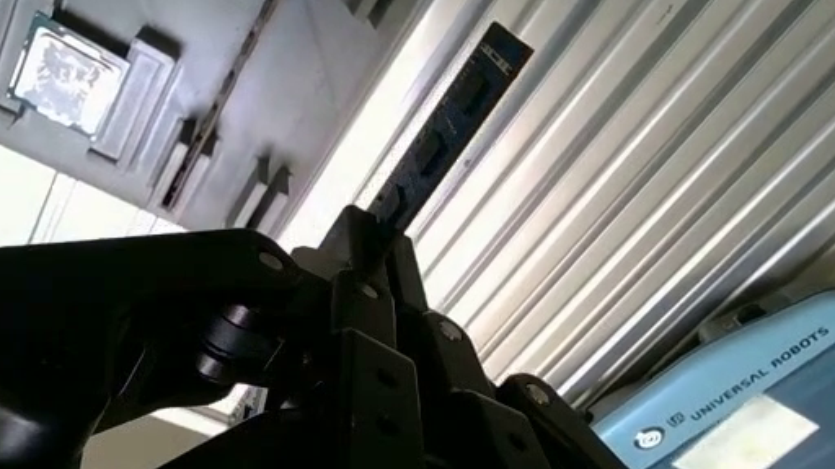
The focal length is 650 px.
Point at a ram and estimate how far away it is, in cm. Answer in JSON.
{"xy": [457, 129], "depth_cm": 13.6}
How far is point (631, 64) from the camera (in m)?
0.280
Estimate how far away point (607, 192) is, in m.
0.314
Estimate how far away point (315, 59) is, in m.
0.264
